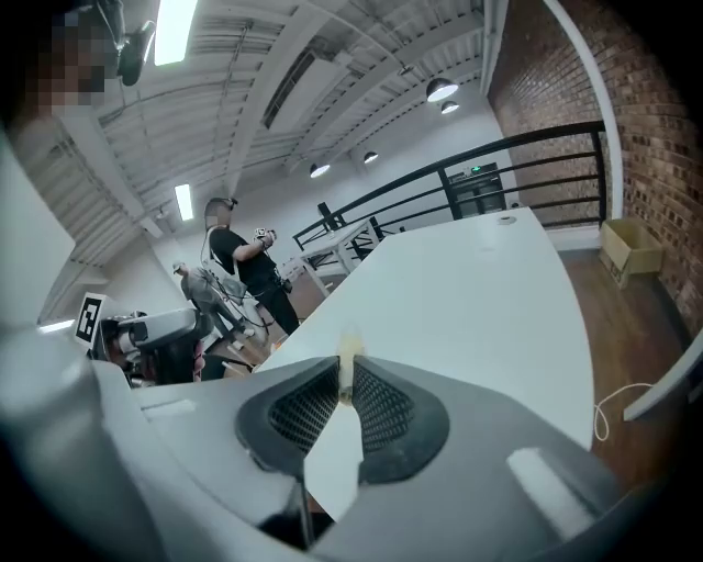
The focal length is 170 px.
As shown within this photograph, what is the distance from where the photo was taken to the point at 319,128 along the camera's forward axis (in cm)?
269.5

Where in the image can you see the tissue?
(348, 358)

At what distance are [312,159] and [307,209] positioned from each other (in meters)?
1.65

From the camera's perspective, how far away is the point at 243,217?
341.4 cm

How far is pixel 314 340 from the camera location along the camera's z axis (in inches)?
15.03

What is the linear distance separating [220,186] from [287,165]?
1797 mm

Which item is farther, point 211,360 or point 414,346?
point 211,360

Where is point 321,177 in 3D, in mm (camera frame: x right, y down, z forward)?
(-952, -3073, 4670)

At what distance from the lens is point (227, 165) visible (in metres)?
2.28

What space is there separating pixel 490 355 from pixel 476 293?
4.76 inches

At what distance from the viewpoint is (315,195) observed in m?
4.61

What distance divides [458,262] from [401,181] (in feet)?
4.40

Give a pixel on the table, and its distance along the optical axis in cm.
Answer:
[471,295], 25.5 cm

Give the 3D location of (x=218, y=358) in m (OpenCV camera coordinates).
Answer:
(-0.738, 0.452, 0.717)

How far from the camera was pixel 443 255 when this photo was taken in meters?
0.41

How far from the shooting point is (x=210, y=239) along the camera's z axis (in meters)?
0.97

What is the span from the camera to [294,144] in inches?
122.32

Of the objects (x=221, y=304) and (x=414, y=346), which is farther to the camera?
(x=221, y=304)

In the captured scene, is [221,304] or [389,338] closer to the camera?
[389,338]
